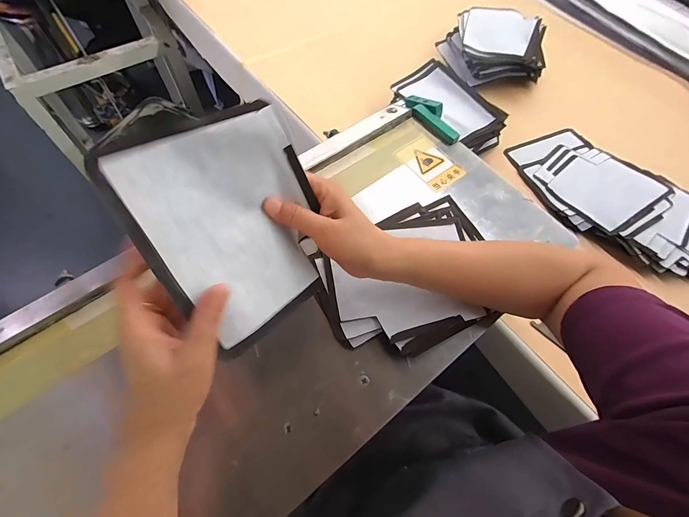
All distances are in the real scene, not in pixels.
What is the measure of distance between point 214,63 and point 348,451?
889 mm

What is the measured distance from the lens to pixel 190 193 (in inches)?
9.89

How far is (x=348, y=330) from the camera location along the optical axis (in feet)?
1.165

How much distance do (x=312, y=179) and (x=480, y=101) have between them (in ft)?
1.617

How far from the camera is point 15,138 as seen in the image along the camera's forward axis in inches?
68.75

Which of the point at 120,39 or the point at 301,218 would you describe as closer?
the point at 301,218

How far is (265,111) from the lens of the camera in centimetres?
26.3

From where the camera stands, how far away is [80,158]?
3.567 ft

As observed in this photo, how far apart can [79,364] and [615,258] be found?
758 millimetres

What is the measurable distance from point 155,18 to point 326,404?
130.3 cm

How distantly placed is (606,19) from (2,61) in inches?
62.52

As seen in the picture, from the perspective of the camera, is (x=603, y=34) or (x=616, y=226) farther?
(x=603, y=34)

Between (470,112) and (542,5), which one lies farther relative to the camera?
(542,5)

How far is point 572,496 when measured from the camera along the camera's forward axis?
0.700ft

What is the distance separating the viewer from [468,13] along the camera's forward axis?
778mm

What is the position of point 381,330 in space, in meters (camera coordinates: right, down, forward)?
(0.038, 0.074, 0.355)

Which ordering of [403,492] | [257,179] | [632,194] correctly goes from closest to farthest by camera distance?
[257,179]
[403,492]
[632,194]

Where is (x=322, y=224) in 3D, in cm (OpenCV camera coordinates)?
(-1.9, -2.8, 28.7)

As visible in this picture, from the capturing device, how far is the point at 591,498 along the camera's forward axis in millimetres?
204

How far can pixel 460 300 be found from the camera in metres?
0.356

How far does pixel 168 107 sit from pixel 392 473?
3.529 feet

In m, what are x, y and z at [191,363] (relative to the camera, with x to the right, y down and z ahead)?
(-0.109, 0.075, 0.246)

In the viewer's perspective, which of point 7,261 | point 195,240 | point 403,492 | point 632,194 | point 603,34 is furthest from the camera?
point 7,261
